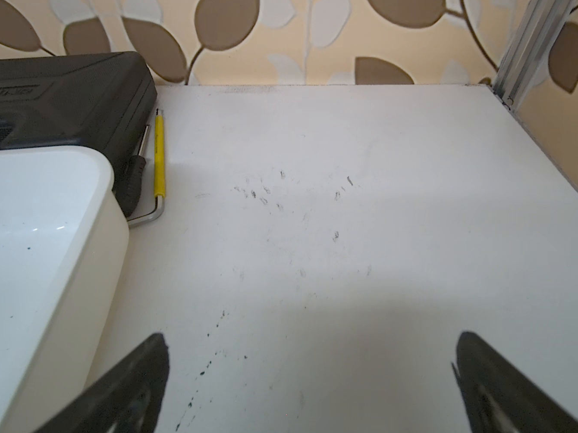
Is the black hard case at (x=22, y=98) on the gripper's right or left side?
[A] right [B] left
=> B
Find the left/right offset of the yellow-sleeved hex key at (x=158, y=152) relative to the tips of the gripper.
[A] left: 16.4 cm [B] right: 16.4 cm
=> A
Tell me how much farther the gripper must advance to line up with the black hard case at (x=22, y=98).
[A] 22.1 cm [B] 15.7 cm
=> A
What vertical jog, in the gripper's own frame, puts the fingertips in line with the black hard case at (x=22, y=98)?
[A] up: 3.5 cm [B] down: 3.5 cm
=> A
